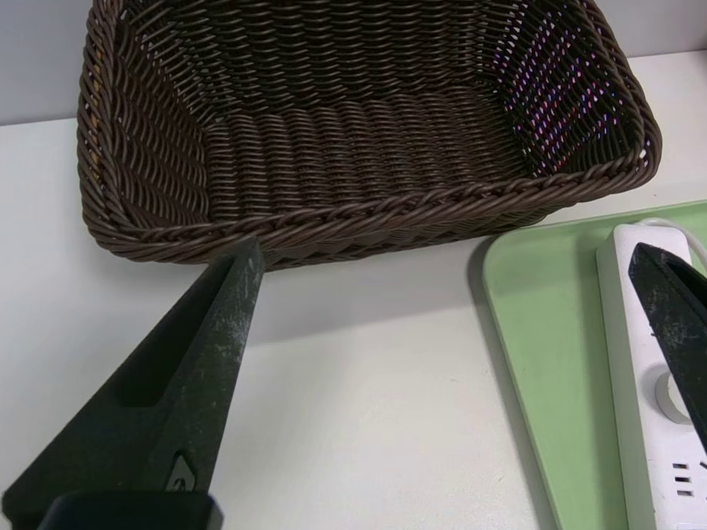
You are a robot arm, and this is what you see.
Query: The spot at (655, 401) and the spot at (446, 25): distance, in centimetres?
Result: 28.8 cm
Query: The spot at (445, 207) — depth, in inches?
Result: 9.4 in
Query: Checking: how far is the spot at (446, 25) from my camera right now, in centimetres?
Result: 36.0 cm
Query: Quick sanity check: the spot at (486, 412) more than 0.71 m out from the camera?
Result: no
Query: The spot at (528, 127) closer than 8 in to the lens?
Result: no
